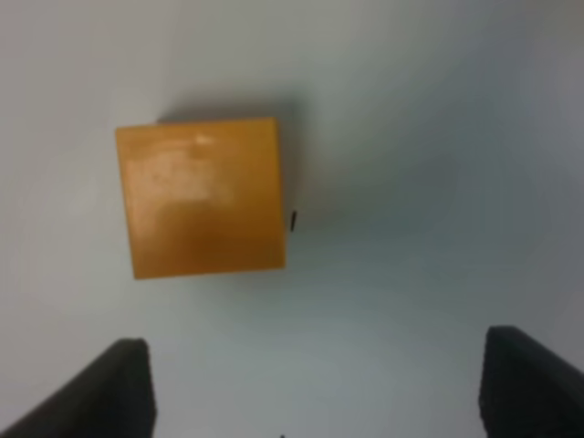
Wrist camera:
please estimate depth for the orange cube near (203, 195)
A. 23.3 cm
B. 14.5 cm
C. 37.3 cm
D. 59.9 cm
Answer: B.
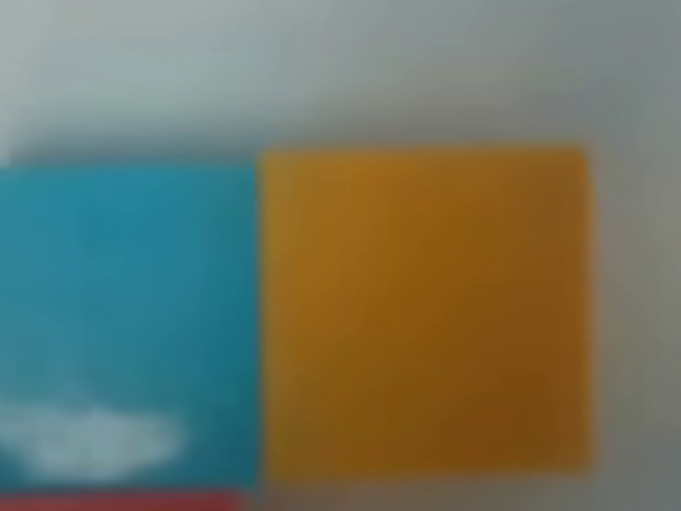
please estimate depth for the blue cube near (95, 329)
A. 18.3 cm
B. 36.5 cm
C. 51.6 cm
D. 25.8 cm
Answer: A.
